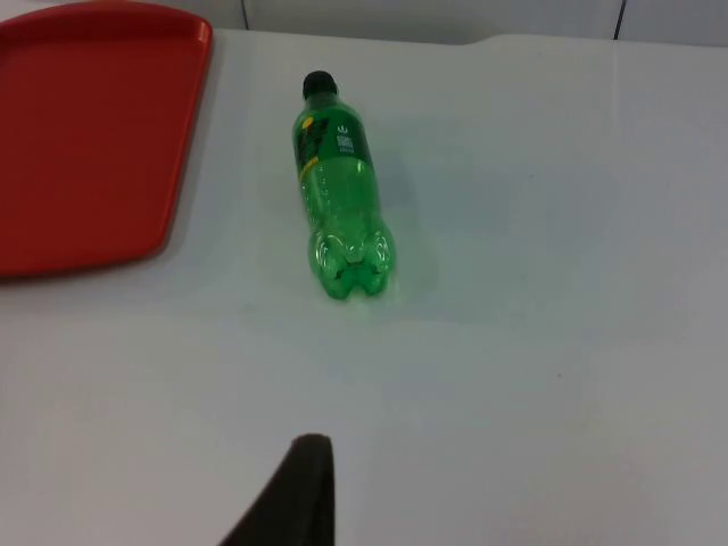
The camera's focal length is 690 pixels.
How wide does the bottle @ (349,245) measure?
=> Approximately 5.8 centimeters.
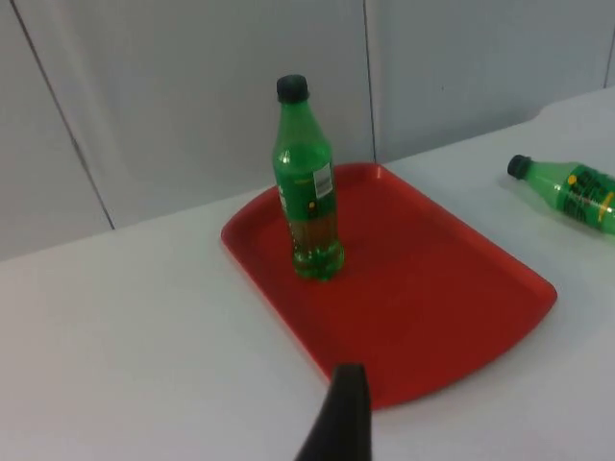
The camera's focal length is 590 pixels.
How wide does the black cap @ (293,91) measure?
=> Approximately 2.7 centimeters.
